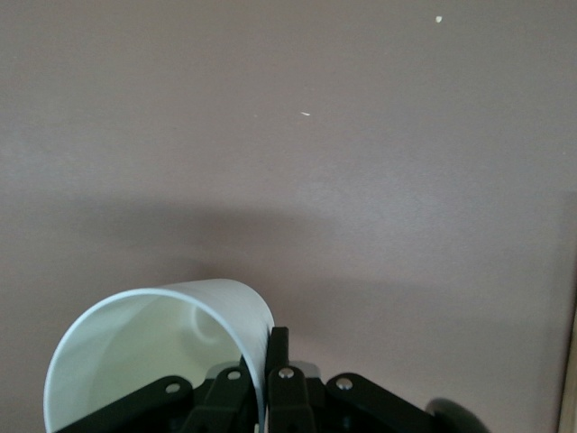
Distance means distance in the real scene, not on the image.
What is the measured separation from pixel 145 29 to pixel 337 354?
11.83 inches

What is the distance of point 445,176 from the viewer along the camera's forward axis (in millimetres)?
270

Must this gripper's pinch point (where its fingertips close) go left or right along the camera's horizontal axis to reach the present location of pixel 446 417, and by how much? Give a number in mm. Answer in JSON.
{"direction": "right", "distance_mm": 100}

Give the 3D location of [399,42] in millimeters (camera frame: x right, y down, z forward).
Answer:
(85, -137, 270)

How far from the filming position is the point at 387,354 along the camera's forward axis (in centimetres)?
27.2

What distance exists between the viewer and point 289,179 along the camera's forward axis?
0.900ft

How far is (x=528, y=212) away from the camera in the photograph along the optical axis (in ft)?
0.877

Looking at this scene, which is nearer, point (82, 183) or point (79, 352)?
point (79, 352)

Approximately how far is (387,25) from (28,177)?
312mm

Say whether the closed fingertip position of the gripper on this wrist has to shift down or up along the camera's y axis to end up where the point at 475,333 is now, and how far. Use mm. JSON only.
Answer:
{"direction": "down", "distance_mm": 30}

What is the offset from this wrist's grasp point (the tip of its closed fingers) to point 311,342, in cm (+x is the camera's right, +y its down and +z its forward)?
(2.7, 3.8, 11.1)

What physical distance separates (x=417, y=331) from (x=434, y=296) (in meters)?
0.030

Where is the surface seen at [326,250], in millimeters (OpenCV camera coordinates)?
(28, 25, 274)

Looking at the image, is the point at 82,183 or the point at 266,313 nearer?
the point at 266,313

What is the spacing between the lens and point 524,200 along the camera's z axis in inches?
10.53

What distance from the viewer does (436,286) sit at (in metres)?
0.271

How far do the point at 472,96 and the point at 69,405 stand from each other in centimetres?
31.2

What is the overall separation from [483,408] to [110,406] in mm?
280

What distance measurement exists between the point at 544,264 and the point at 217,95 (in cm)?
28.7

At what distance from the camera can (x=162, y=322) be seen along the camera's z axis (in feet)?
0.636

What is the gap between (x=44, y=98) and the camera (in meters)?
0.281

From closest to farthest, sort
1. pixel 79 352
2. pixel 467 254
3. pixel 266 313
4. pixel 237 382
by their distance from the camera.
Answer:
pixel 237 382 → pixel 79 352 → pixel 266 313 → pixel 467 254

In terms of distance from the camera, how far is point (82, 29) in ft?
0.916

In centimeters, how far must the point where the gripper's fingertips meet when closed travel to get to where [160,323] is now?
6.7

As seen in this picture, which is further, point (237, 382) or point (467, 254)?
point (467, 254)

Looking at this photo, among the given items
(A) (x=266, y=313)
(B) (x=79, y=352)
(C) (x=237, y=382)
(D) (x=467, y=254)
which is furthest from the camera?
(D) (x=467, y=254)

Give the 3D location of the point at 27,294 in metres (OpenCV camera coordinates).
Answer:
(-0.215, 0.063, 0.282)
